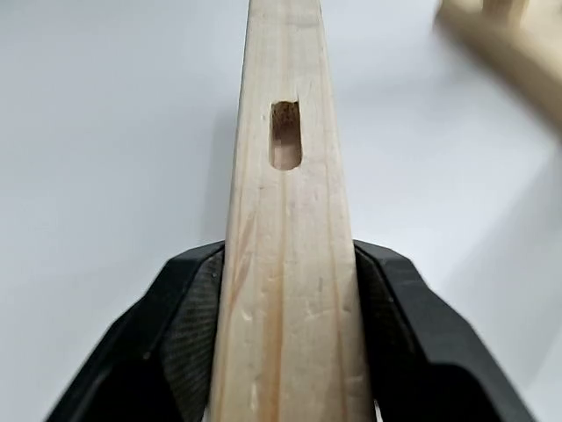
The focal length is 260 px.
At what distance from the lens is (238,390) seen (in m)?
0.064

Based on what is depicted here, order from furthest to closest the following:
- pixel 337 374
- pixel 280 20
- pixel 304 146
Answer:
pixel 280 20
pixel 304 146
pixel 337 374

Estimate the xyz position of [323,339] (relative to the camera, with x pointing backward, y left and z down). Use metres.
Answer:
(-0.068, -0.009, 0.028)

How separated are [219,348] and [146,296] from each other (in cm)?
2.2

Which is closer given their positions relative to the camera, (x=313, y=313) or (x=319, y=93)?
(x=313, y=313)

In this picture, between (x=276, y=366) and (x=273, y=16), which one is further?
(x=273, y=16)

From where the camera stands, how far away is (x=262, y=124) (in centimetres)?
9.9

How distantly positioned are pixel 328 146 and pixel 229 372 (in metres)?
0.076

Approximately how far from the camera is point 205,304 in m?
0.069

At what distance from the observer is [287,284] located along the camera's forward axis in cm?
7.4

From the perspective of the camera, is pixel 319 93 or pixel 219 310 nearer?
pixel 219 310

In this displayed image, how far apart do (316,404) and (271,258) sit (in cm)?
3.7

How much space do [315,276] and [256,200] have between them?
31mm

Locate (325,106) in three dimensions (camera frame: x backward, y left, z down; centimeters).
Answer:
(-10.2, -1.5, -4.7)

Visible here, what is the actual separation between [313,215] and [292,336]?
0.035 meters

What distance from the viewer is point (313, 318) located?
0.070 m

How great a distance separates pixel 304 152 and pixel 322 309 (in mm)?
54

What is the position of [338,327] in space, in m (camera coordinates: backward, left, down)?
(-0.069, -0.013, 0.025)

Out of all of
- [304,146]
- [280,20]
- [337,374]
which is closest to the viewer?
[337,374]

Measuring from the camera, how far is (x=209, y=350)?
0.071m

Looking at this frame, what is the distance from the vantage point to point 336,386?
0.206 ft

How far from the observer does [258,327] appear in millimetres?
69

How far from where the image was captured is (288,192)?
8.6 centimetres
